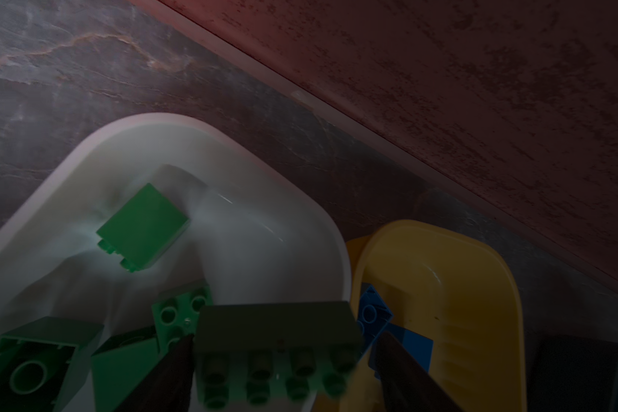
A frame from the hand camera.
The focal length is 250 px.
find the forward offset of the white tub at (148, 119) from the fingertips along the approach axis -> 7.4 cm.
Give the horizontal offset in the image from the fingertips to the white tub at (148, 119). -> 6.9 cm left.
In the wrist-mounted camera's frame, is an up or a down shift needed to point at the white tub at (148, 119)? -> Up.
